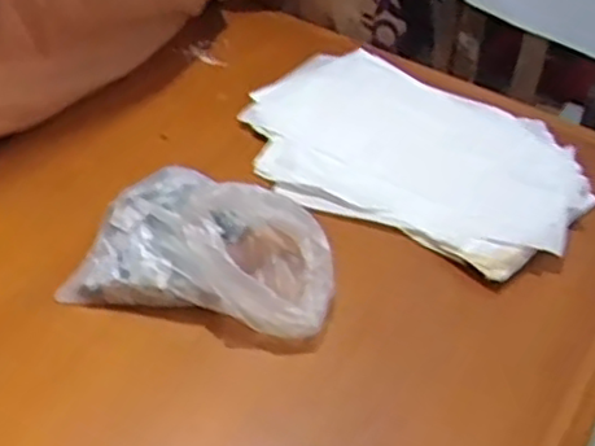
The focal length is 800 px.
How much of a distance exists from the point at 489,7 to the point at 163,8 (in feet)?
2.024

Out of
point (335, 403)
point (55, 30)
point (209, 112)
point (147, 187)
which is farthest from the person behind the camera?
point (209, 112)

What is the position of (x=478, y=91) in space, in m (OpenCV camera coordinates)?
(0.255, -0.185, 1.125)

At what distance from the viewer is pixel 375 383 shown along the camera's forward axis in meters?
0.803

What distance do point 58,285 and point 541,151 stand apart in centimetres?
61.5

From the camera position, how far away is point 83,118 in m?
1.087

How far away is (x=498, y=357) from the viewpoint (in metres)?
0.823

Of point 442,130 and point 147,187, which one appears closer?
point 147,187

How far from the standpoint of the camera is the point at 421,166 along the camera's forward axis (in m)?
1.014

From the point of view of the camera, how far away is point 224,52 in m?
1.200

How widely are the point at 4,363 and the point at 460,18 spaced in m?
1.512

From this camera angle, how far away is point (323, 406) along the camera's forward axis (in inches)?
30.78

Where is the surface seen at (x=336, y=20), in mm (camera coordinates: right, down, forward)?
(67, -348, 1380)

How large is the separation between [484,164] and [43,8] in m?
0.573

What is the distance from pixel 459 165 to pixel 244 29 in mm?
427

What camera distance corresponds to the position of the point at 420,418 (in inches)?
30.76

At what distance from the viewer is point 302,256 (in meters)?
0.869

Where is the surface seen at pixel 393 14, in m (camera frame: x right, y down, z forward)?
(0.259, -0.561, 2.164)

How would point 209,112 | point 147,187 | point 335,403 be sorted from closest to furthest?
point 335,403 → point 147,187 → point 209,112

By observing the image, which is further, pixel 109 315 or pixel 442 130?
pixel 442 130

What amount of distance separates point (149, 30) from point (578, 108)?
1.374m

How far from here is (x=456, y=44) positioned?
6.968ft

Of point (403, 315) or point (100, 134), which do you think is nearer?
point (403, 315)
